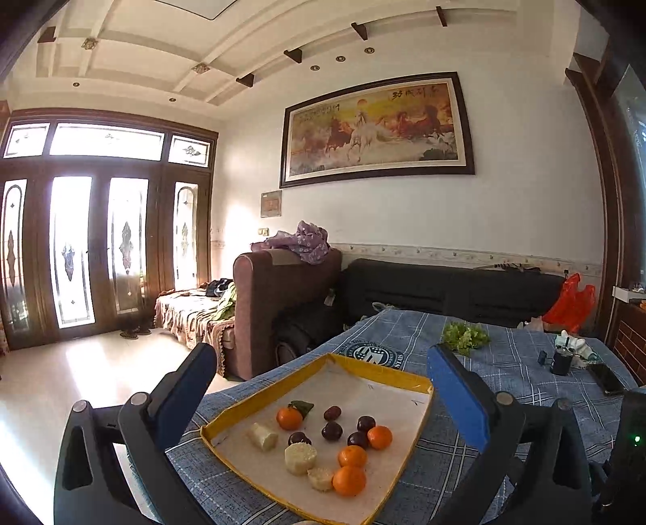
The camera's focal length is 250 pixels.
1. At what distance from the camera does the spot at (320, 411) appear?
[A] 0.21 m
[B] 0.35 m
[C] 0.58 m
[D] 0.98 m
B
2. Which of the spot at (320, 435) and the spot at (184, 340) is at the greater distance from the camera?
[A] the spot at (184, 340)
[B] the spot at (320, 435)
A
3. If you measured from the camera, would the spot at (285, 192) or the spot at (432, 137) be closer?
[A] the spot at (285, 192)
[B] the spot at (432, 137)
B
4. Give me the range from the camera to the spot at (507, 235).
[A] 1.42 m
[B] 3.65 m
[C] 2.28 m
A
